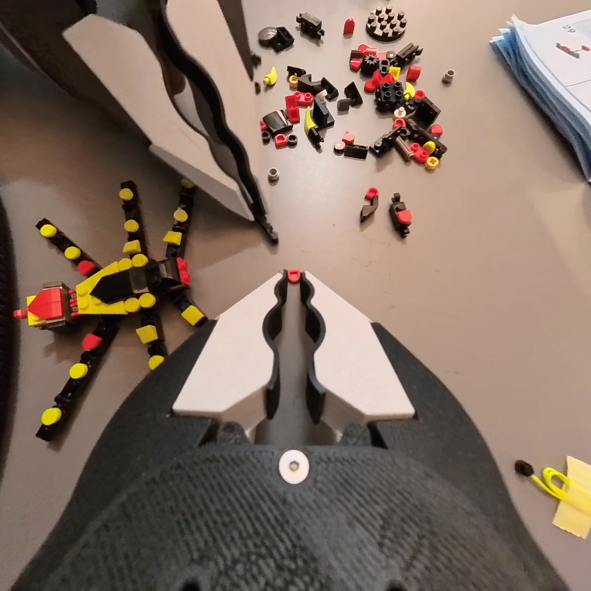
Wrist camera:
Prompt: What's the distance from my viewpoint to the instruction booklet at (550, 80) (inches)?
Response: 6.7 inches

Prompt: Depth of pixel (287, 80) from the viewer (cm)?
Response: 19.2 centimeters

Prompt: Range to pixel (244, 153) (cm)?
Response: 13.4 centimeters

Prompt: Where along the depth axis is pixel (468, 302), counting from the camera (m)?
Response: 0.152 meters

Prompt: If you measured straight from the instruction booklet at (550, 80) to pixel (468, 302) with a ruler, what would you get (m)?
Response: 0.168 meters

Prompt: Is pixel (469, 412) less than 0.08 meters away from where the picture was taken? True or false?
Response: false

